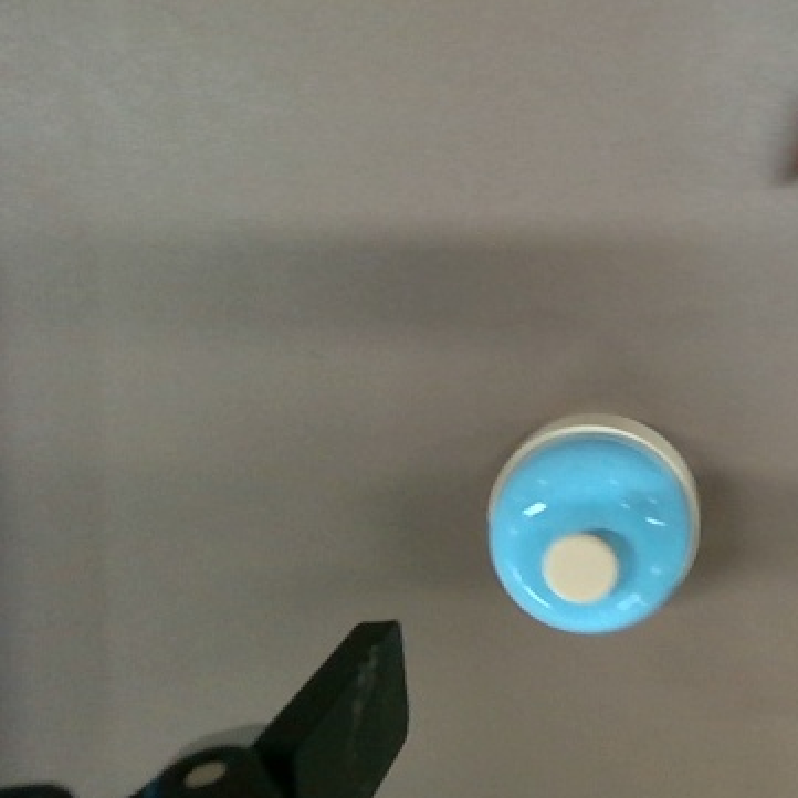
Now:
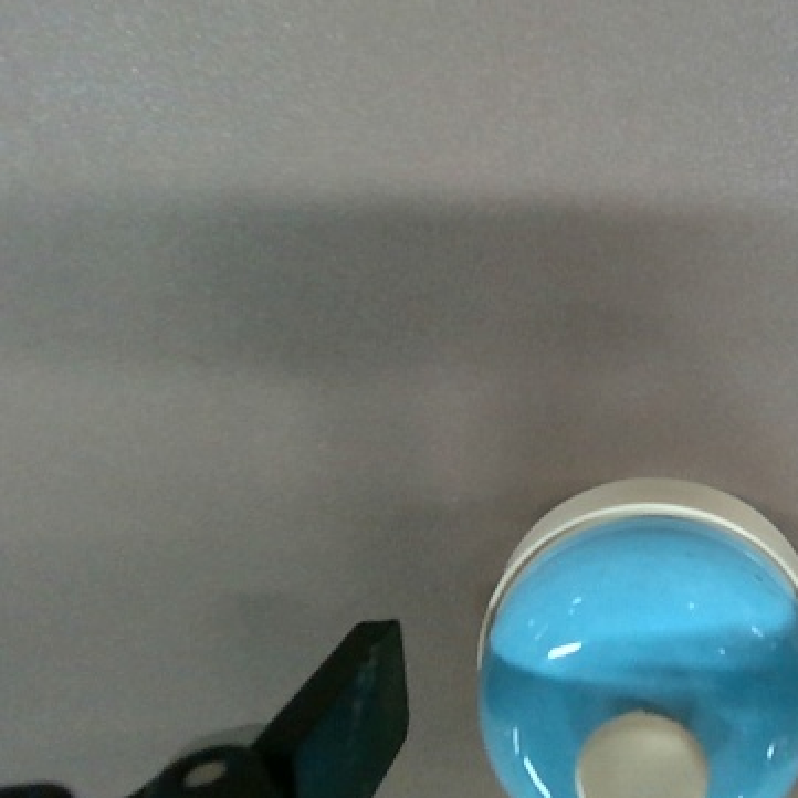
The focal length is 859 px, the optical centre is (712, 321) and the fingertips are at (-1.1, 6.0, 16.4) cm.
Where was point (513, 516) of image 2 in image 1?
[507, 441]
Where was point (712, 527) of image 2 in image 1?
[625, 438]
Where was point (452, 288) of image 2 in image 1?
[460, 301]
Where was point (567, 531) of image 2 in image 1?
[538, 445]
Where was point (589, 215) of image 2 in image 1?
[541, 253]
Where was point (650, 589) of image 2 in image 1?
[587, 472]
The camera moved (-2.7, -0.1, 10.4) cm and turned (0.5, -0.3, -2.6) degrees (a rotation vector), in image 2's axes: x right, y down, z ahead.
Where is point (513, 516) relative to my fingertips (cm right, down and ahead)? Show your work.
Match in image 1: (507, 441)
Lens distortion: small
Corrected for the turn = (507, 441) rotated by (-0.5, 0.3, 2.6) degrees = (506, 439)
Disparity in y = 439 − 516 = -77 px
Pixels from centre = 439 − 321 = 118 px
Depth = (focal length × move down − pixels from centre × move ahead) / disparity = (859 × (-0.1) − 118 × 10.4) / (-77) = (-85.9 − 1227.2) / (-77) = -1313.1 / (-77) = 17.1 cm
Right of the camera = (x − centre x) × depth / focal length = (513 − 712) × 17.1 / 859 = -4.0 cm
Down from the camera = (y − centre y) × depth / focal length = (516 − 321) × 17.1 / 859 = 3.9 cm
Offset = (right, down, depth) − fingertips = (-4.0, 3.9, 17.1) − (-1.1, 6.0, 16.4) = (-2.9, -2.1, 0.7) cm
Between the fingers? no
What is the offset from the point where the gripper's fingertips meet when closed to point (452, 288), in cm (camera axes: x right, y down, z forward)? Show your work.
Match in image 1: (460, 301)
Lens distortion: small, but the parallax is too slight for a reliable depth
Estimated depth ≈ 15.7 cm
Right of the camera = (x − centre x) × depth / focal length = (452 − 712) × 15.7 / 859 = -4.8 cm
Down from the camera = (y − centre y) × depth / focal length = (288 − 321) × 15.7 / 859 = -0.6 cm
Offset = (right, down, depth) − fingertips = (-4.8, -0.6, 15.7) − (-1.1, 6.0, 16.4) = (-3.7, -6.6, -0.7) cm
Between the fingers? no
